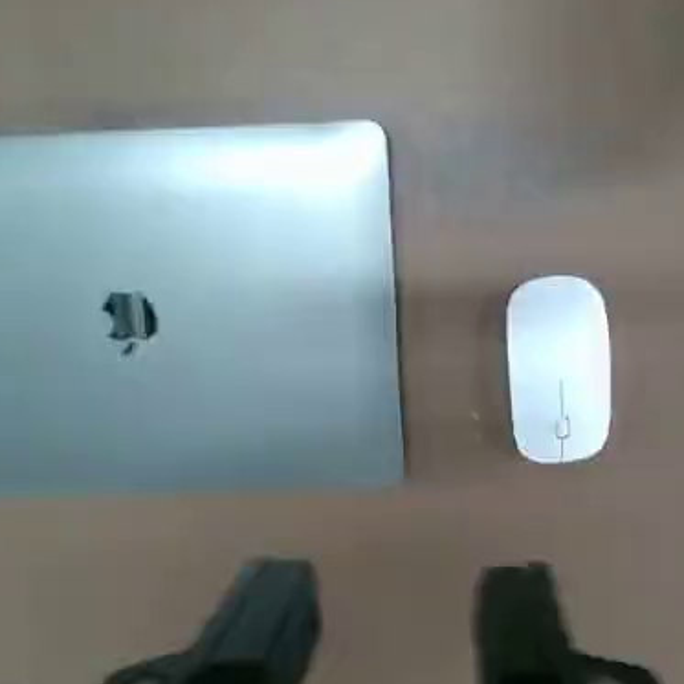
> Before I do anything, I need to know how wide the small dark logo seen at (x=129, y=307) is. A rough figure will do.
3 cm
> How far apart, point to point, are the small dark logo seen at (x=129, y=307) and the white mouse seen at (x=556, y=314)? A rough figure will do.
24 cm
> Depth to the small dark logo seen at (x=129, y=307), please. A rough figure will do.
41 cm
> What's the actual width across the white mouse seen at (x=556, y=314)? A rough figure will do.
6 cm
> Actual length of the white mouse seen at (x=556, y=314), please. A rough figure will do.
11 cm
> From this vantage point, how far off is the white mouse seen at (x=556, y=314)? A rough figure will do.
40 cm
